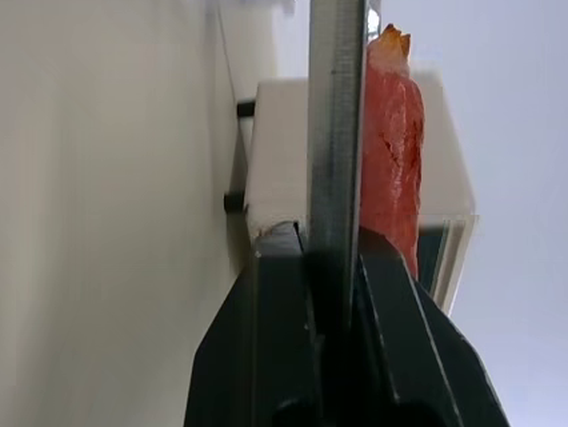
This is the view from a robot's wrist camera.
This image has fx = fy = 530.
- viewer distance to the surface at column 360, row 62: 2.5 inches
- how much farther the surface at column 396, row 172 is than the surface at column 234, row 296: 1.5 inches
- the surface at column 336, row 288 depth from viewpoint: 2.7 inches
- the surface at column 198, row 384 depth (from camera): 2.5 inches
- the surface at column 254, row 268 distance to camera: 2.8 inches
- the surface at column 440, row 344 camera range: 2.5 inches
